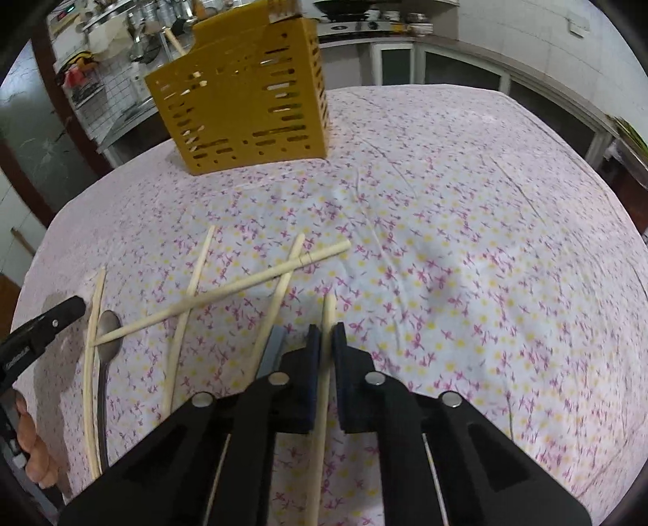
| d(the basket near (242,96), point (458,185)) (centimetres) | 19.2 |
| the single chopstick near (327,319) vs the basket near (242,96) farther | basket |
| farther item, the long stick near (227,291) vs point (282,207) | point (282,207) |
| lens-to-point (345,366) distance (centimetres) | 8.0 |
